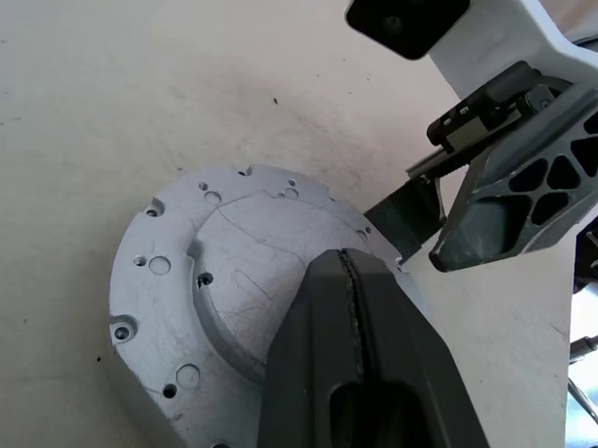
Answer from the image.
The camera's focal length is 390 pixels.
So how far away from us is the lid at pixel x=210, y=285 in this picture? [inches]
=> around 4in
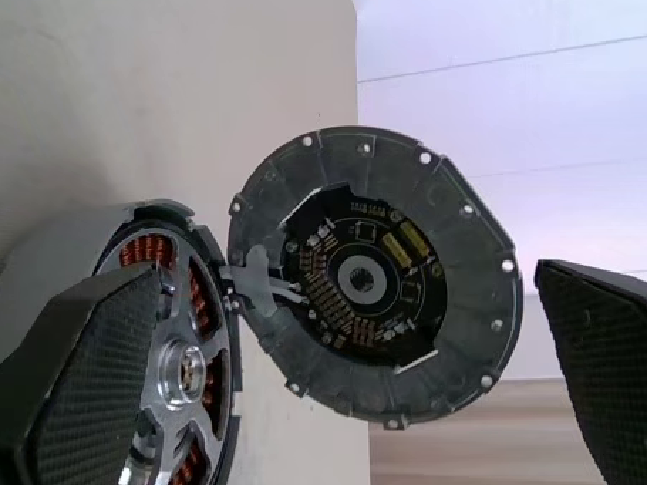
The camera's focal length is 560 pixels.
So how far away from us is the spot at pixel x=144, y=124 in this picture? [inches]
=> around 8in
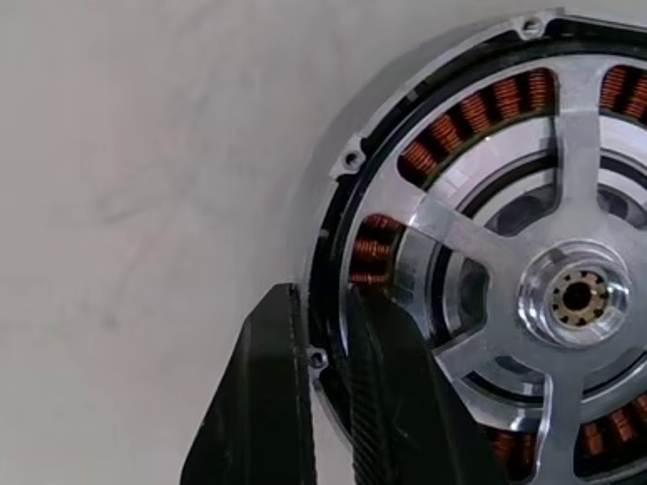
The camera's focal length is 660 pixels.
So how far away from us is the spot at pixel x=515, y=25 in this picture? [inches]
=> around 4in
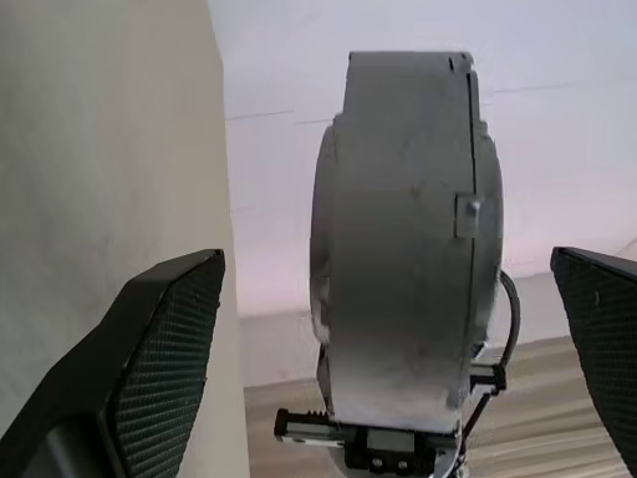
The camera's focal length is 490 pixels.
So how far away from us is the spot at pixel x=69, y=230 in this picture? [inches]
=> around 8in
